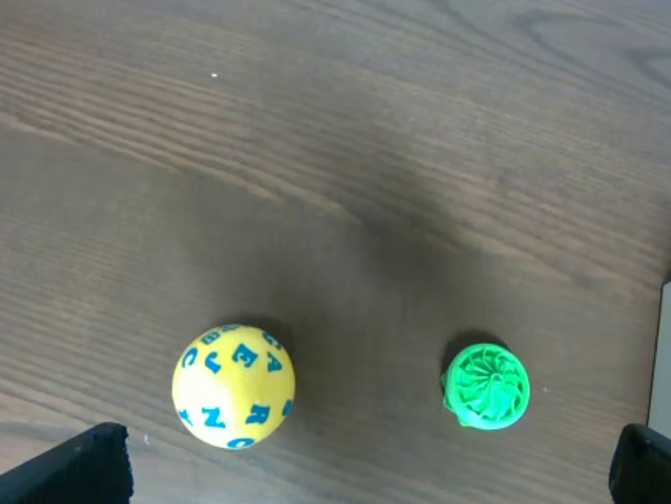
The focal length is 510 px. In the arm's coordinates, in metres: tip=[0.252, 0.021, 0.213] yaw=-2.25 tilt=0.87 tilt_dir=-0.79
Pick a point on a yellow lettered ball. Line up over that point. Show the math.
Yellow lettered ball: pixel (233, 374)
Spot straight below the gripper: (310, 478)
Offset right in the image ≈ -0.043 m
Offset up in the image ≈ 0.047 m
Image right, in the arm's axes = (cos(yaw), sin(yaw)) = (cos(-2.25), sin(-2.25)) = (-0.628, -0.778)
Image up, in the arm's axes = (-sin(yaw), cos(yaw)) = (0.778, -0.628)
Move = offset right × image right + offset up × image up = -0.043 × (-0.628, -0.778) + 0.047 × (0.778, -0.628) = (0.064, 0.004) m
Target = tip + move = (0.252, 0.021) + (0.064, 0.004) = (0.316, 0.025) m
Length of the move = √(0.064² + 0.004²) = 0.064 m
Lined up already (within 0.02 m)? 0.064 ≥ 0.02, so no
